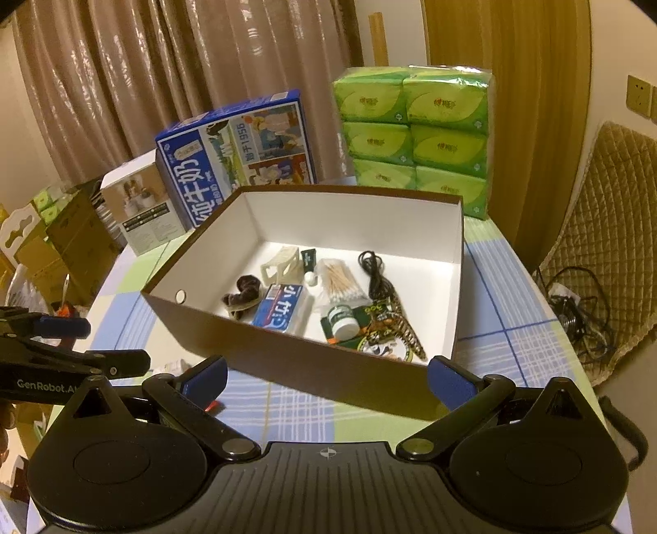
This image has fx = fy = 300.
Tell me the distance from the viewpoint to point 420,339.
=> Close to 35.8cm.
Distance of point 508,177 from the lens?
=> I'd estimate 67.8cm.
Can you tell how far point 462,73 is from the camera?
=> Around 34.2cm.
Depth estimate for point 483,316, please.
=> Estimated at 36.2cm.
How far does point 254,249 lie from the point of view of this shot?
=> About 53.0cm from the camera.
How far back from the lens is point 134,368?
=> The camera is 16.5cm from point 134,368.
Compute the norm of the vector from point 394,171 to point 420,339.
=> Around 32.7cm.
